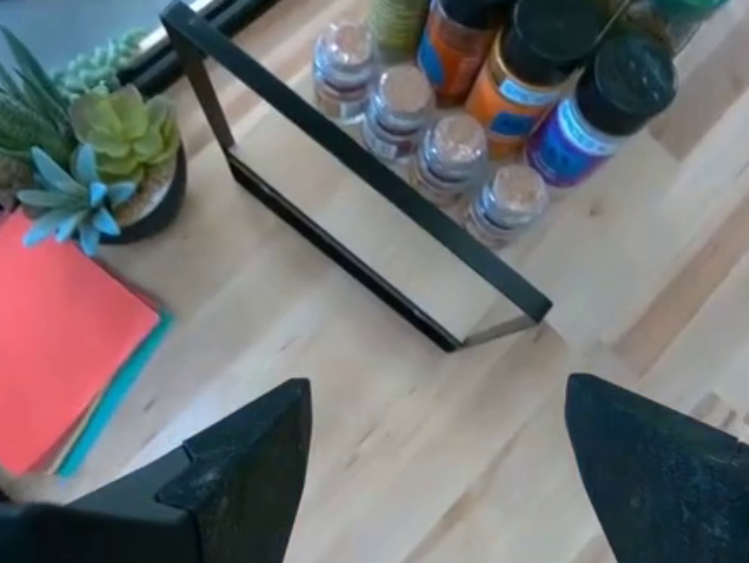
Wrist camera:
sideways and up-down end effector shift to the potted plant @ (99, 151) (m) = 0.17 left, 0.03 up
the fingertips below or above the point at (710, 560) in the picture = above
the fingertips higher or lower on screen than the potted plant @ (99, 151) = lower
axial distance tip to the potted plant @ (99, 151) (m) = 0.22
